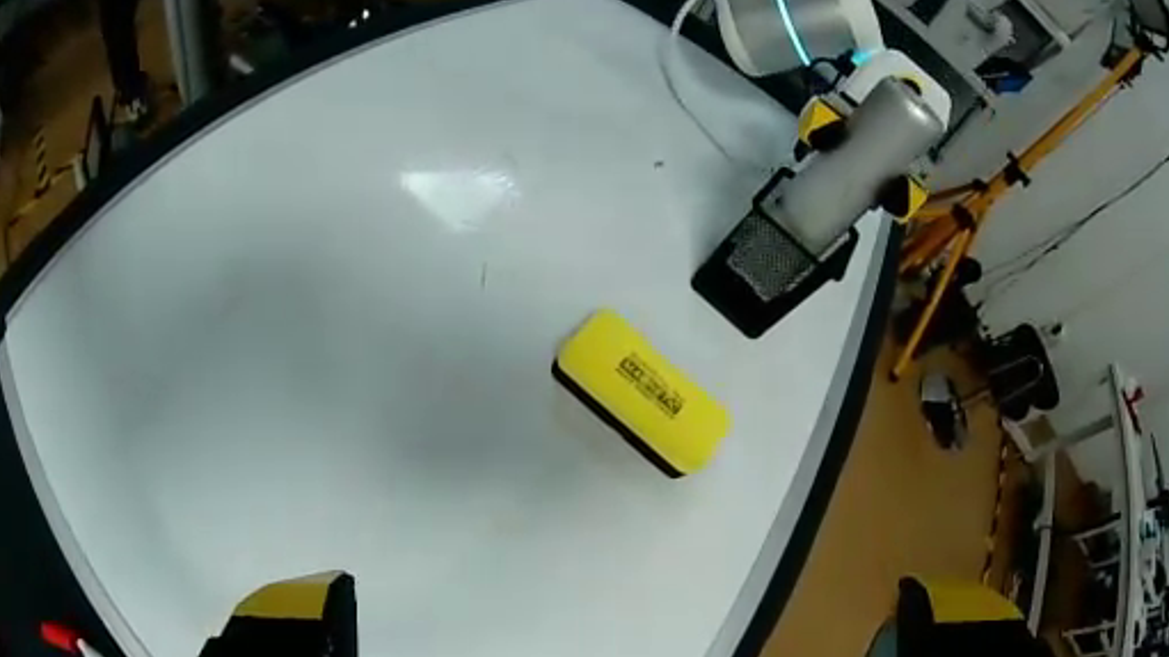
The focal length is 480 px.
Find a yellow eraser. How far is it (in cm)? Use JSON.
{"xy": [607, 365], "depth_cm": 29.0}
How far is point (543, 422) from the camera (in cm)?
28.3
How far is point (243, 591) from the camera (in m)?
0.175
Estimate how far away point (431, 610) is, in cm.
21.5
